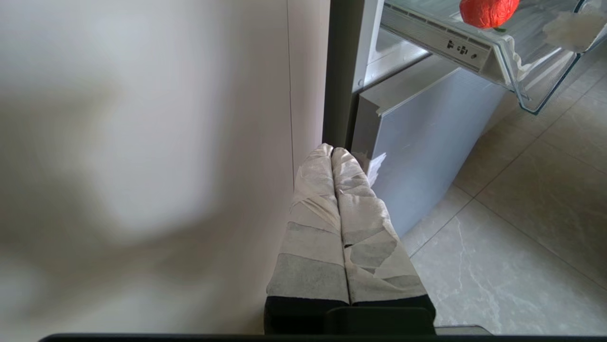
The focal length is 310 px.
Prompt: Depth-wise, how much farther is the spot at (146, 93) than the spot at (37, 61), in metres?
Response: 0.065

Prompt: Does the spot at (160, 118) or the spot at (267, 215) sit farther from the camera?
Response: spot at (267, 215)

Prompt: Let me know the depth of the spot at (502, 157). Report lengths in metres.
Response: 1.482

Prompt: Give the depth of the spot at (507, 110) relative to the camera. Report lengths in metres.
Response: 1.528

